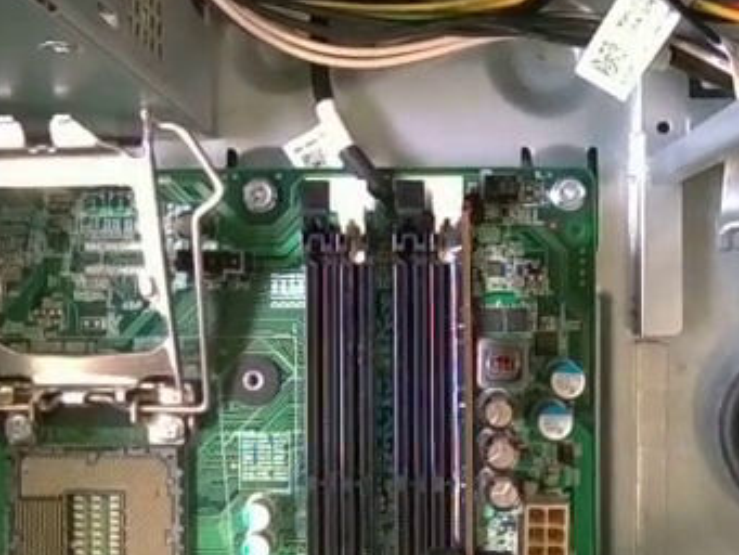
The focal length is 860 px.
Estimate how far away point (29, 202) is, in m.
0.202
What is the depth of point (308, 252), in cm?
19.6
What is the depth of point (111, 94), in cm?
16.3
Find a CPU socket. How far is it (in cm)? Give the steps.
Pixel: (98, 530)
Endpoints: (14, 536), (183, 536)
Size in the image = 183 - 14 = 169 px
Real size ≈ 4.0 cm
Depth = focal length × real size / size in the image = 860 × 4.0 / 169 = 20.4 cm
